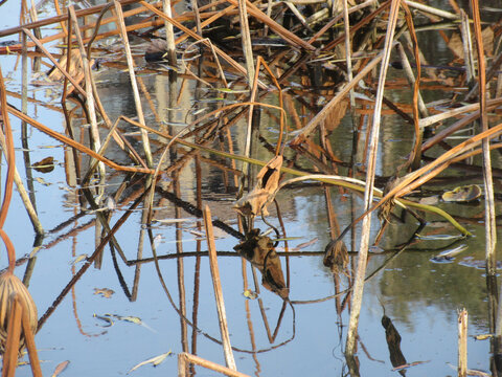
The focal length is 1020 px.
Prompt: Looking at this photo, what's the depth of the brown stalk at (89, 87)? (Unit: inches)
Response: Looks like 89.7 inches.

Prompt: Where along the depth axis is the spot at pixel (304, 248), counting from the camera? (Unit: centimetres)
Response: Roughly 202.1 centimetres from the viewpoint.

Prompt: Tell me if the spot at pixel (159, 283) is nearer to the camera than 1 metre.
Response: No

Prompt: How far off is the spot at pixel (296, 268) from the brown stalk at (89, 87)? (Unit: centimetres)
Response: I'd say 67.5 centimetres.

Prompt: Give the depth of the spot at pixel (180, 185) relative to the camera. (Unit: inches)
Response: About 94.5 inches.

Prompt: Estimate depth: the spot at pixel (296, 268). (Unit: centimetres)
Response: Somewhere near 194.6 centimetres.

